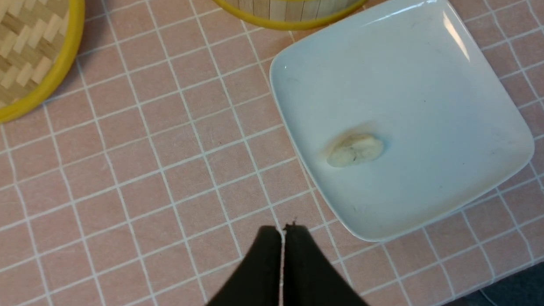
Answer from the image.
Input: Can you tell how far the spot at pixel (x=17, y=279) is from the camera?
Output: about 15.5 inches
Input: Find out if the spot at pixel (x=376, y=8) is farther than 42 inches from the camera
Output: no
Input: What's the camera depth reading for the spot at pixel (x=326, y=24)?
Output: about 17.9 inches
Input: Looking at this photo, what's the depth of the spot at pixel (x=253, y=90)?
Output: about 17.4 inches
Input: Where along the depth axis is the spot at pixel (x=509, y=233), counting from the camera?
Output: about 16.5 inches
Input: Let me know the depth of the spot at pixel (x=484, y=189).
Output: about 16.5 inches
